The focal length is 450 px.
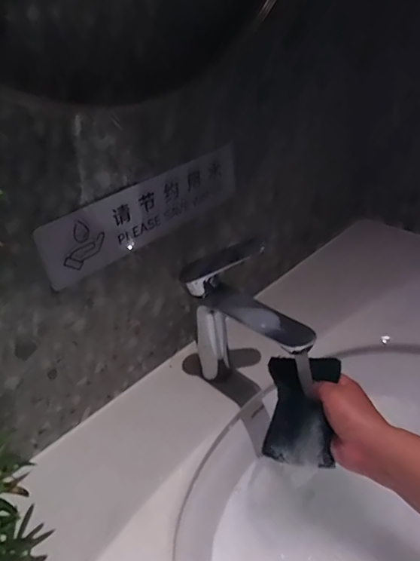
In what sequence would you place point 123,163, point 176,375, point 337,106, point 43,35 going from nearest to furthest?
point 43,35 → point 123,163 → point 176,375 → point 337,106

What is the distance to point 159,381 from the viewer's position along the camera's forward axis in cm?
66.3

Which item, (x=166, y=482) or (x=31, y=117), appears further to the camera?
(x=166, y=482)

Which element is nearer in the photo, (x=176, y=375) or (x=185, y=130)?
(x=185, y=130)

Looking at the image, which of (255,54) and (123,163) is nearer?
(123,163)

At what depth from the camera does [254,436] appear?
0.629 m

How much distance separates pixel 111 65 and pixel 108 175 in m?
0.113

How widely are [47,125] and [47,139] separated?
0.51 inches

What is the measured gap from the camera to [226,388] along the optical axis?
639mm

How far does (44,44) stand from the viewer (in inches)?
16.14

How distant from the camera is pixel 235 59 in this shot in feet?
1.926

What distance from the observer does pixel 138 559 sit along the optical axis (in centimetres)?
46.9

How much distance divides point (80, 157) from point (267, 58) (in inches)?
12.48

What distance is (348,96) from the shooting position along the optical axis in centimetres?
82.4

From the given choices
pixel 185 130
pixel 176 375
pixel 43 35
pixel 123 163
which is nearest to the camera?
pixel 43 35

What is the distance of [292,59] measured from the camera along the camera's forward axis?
0.663 metres

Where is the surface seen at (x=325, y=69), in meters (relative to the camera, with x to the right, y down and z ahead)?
(0.192, -0.349, 0.741)

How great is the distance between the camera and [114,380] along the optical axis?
63.1 centimetres

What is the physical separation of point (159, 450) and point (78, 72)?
1.457 feet

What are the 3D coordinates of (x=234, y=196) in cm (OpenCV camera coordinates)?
(3.7, -12.6, 66.8)

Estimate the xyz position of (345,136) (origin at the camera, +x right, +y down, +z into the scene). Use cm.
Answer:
(26.1, -27.7, 86.3)

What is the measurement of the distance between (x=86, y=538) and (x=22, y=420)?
0.510ft

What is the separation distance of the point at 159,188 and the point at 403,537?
19.97 inches
